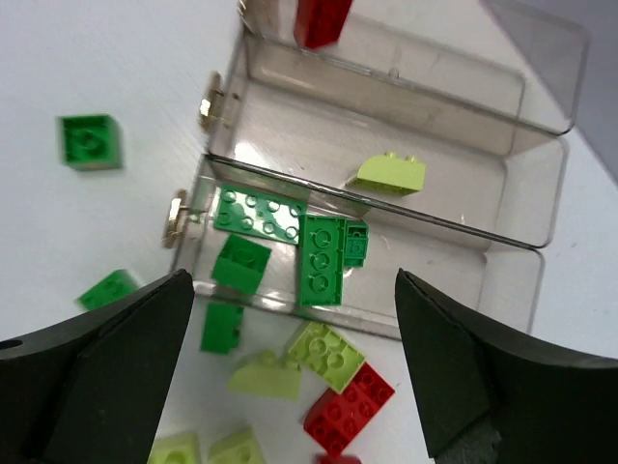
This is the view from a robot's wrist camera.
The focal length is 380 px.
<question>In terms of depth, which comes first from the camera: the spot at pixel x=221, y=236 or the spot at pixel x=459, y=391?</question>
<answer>the spot at pixel x=459, y=391</answer>
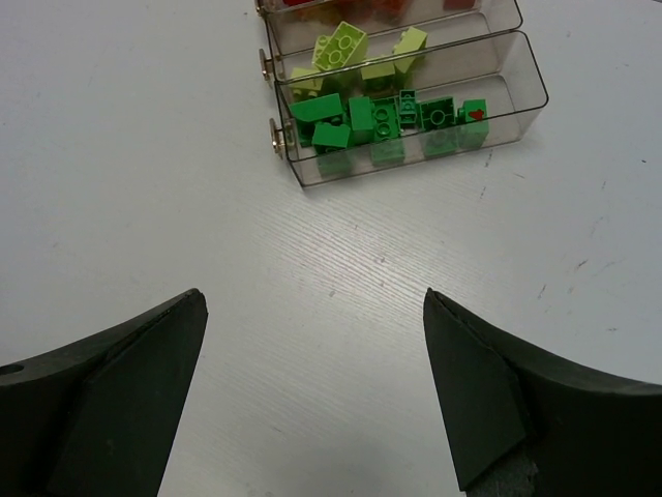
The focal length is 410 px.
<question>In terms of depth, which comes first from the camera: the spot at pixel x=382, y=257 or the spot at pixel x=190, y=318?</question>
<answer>the spot at pixel x=190, y=318</answer>
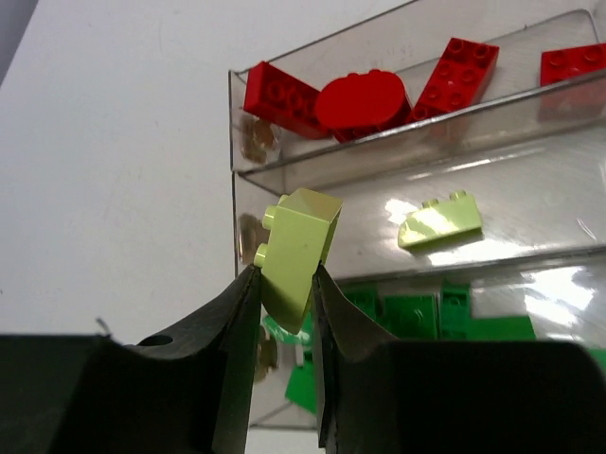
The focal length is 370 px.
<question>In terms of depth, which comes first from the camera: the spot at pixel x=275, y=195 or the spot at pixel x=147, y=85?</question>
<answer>the spot at pixel x=275, y=195</answer>
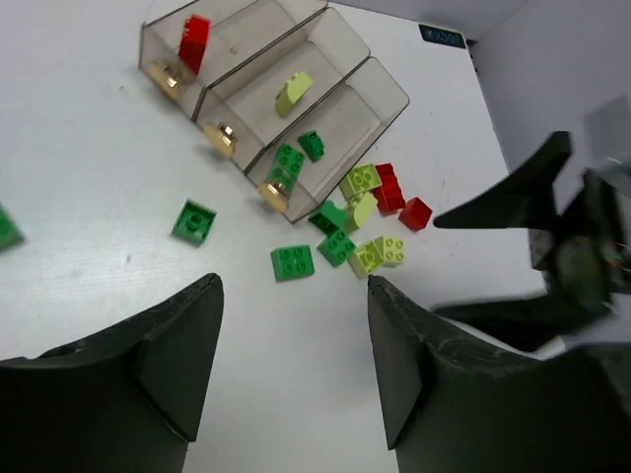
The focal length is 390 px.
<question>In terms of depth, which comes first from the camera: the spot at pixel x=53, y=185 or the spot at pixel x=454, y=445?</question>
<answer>the spot at pixel x=454, y=445</answer>
